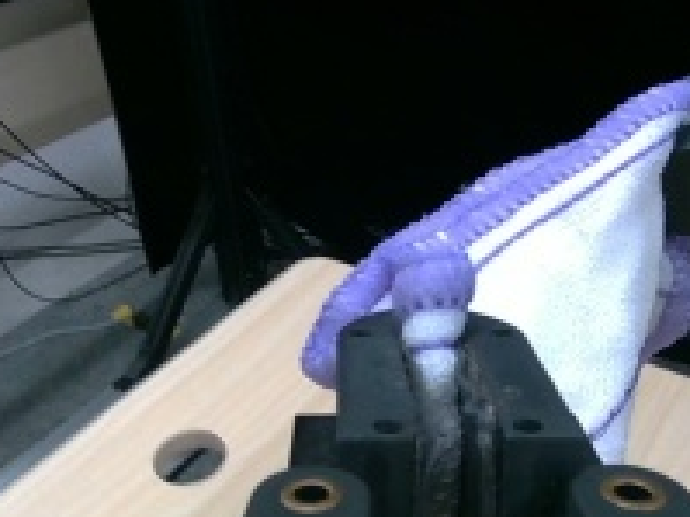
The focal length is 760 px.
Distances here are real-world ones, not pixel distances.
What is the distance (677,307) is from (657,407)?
1.299 feet

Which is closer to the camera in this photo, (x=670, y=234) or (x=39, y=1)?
(x=670, y=234)

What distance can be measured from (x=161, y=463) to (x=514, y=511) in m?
0.462

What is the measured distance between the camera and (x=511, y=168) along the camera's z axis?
0.485 ft

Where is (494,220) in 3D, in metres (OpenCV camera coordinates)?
(0.025, -0.006, 0.126)

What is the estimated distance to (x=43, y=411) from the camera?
4.748 ft

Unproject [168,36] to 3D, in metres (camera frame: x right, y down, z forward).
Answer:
(-0.314, -0.393, 1.386)

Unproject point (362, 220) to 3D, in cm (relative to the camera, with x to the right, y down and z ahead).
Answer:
(3.4, -7.0, 144.3)

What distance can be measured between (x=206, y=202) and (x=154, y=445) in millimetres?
1043

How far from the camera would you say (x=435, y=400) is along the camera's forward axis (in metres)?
0.096

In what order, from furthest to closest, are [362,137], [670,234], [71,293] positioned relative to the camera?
[71,293] > [362,137] > [670,234]

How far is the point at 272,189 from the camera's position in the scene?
155.2cm

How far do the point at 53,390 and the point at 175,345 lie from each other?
252mm

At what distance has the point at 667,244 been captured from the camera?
153 millimetres

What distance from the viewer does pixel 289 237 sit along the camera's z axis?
5.125 ft

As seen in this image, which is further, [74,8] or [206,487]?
[74,8]

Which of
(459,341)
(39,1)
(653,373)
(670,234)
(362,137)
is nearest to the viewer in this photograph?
(459,341)

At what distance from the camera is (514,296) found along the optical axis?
0.404 ft

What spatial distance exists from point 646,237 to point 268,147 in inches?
54.77

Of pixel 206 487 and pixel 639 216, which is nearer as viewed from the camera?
pixel 639 216

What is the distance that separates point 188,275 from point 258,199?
0.679ft

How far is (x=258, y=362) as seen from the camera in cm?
57.7

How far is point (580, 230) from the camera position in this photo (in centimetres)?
13.7
